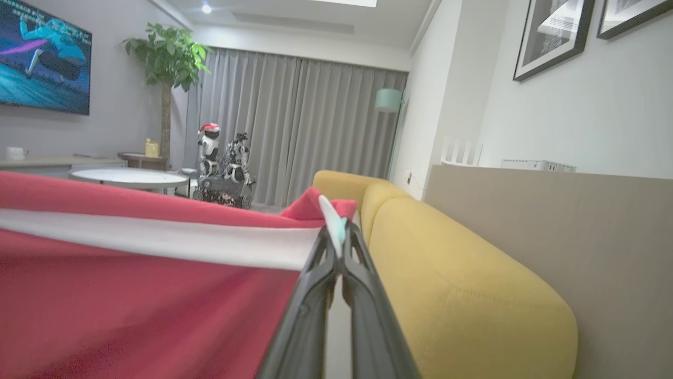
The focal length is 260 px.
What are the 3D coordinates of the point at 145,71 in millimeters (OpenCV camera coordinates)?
(-2112, -1528, 2782)

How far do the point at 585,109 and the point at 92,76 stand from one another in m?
3.469

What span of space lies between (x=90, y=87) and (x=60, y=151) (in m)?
0.645

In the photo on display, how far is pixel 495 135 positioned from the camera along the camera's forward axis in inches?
57.43

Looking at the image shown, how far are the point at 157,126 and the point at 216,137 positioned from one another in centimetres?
67.2

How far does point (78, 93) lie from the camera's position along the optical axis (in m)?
2.098

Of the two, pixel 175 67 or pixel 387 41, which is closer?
pixel 175 67

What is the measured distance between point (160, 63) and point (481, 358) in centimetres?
361.7

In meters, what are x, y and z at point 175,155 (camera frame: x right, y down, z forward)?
(-2.172, -0.741, 3.466)

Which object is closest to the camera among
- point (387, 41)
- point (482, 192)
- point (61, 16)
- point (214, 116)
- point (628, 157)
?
point (628, 157)

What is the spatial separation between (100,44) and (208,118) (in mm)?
1495

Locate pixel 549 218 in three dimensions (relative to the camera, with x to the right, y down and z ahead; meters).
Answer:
(0.515, 0.020, 0.616)

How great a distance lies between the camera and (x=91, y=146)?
2340 millimetres

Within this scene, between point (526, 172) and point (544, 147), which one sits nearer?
point (526, 172)

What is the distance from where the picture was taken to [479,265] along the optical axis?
1.678 feet

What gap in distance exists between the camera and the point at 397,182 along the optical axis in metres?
2.797

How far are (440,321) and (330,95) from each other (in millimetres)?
3587

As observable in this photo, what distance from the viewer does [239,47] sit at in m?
3.446

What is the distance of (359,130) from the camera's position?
142.09 inches

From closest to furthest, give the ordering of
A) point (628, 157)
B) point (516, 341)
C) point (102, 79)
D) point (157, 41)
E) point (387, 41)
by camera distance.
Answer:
point (516, 341) < point (628, 157) < point (102, 79) < point (157, 41) < point (387, 41)

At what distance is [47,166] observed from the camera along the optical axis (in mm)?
1744

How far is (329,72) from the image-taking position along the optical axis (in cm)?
351.7

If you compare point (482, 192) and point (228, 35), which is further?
point (228, 35)
